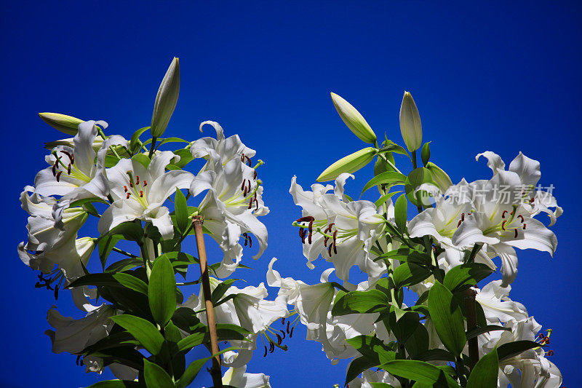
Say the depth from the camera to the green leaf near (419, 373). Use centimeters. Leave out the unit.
96

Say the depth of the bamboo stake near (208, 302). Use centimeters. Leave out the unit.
95

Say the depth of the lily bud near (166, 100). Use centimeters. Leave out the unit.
110

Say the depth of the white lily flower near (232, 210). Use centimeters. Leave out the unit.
107

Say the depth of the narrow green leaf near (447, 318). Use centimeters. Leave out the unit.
99

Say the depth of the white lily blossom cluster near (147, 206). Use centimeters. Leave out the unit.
104

